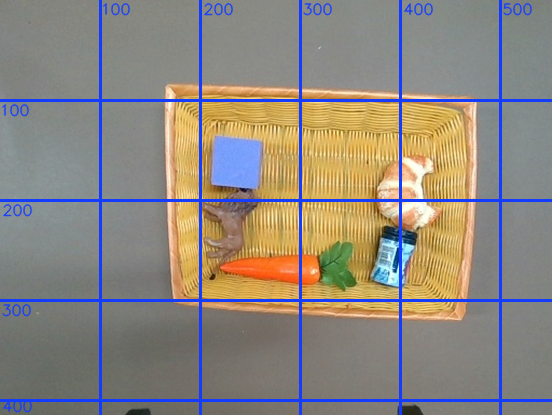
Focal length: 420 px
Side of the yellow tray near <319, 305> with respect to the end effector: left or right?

right

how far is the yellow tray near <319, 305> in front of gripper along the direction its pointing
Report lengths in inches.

15.7

